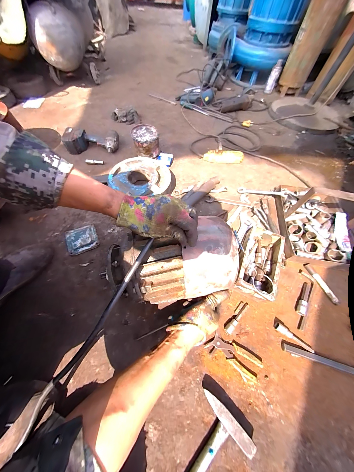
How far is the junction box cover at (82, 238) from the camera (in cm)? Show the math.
Endpoints: (66, 245), (97, 235)
Actual size ≈ 11.4 cm
Size in pixels = √((97 - 66)² + (245 - 235)²) = 33 px
Focal length ≈ 160 px
Depth = focal length × actual size / size in pixels = 160 × 11.4 / 33 = 55.3 cm
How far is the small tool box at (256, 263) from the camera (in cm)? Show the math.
Endpoints: (268, 231), (255, 297)
Actual size ≈ 20.8 cm
Size in pixels = √((268 - 255)² + (297 - 231)²) = 67 px
Depth = focal length × actual size / size in pixels = 160 × 20.8 / 67 = 49.7 cm
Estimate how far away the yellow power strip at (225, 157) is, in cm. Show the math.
Endpoints: (203, 156), (243, 157)
Actual size ≈ 20.0 cm
Size in pixels = √((243 - 203)² + (157 - 156)²) = 40 px
Depth = focal length × actual size / size in pixels = 160 × 20.0 / 40 = 80.0 cm
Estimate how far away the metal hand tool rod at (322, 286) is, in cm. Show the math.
Endpoints: (305, 263), (338, 304)
Actual size ≈ 16.3 cm
Size in pixels = √((338 - 305)² + (304 - 263)²) = 53 px
Depth = focal length × actual size / size in pixels = 160 × 16.3 / 53 = 49.2 cm
